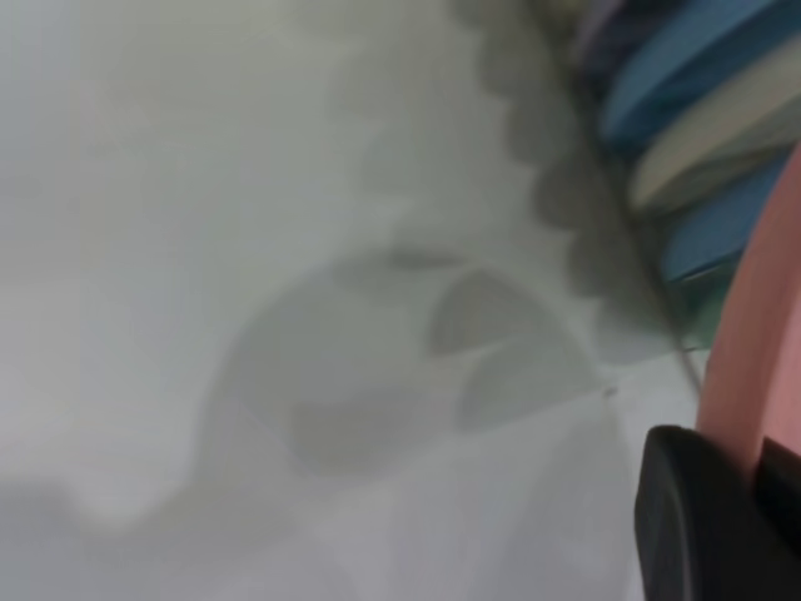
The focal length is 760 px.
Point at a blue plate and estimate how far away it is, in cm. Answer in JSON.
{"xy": [714, 38], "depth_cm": 30.8}
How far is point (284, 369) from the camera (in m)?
0.31
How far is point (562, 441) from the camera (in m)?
0.36
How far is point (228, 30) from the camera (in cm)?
33.1
